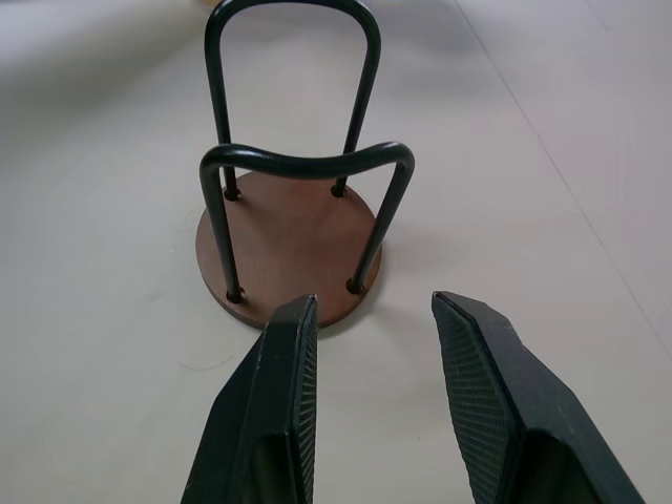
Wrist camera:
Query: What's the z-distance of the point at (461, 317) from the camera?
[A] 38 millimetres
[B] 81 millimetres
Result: B
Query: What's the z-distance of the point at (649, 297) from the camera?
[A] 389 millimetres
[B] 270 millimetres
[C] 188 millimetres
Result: B
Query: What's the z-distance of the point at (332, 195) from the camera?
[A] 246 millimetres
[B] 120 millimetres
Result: A
